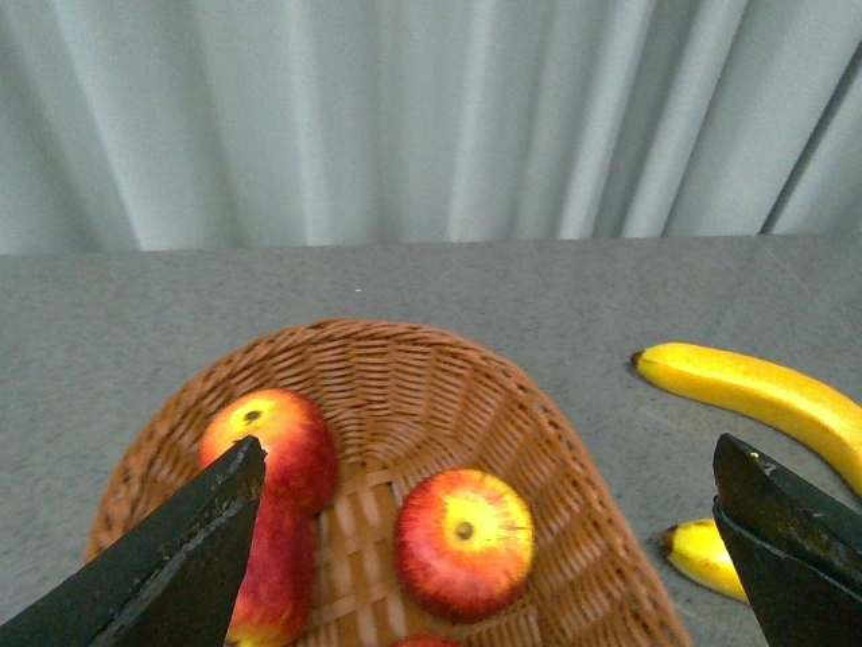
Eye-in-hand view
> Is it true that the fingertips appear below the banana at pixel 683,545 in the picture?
No.
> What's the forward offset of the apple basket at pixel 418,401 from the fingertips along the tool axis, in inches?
Around 8.0in to go.
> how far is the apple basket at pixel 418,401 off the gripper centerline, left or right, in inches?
For the apple basket at pixel 418,401: 0.7in to the left.
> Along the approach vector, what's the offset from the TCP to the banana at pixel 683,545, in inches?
Roughly 4.5in ahead of the tips.
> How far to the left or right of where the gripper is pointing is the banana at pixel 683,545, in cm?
Something like 12.7cm to the right.
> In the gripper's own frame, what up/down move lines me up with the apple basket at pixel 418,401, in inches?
In the tool frame, the vertical correction needed to align with the apple basket at pixel 418,401 is 5.7in down.
